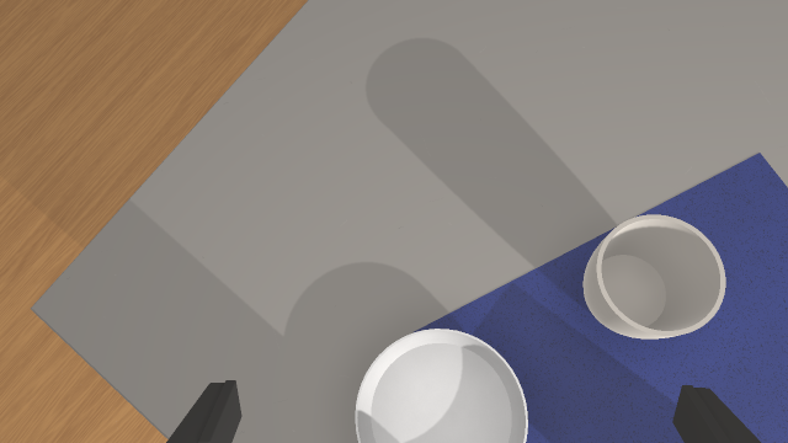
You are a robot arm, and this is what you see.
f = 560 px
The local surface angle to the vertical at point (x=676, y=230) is 2 degrees.
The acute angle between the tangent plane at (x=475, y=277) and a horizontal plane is 0 degrees.
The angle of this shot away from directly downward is 18 degrees.
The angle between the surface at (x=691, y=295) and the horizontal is 84 degrees.
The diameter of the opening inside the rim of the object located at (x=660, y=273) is 7 centimeters.
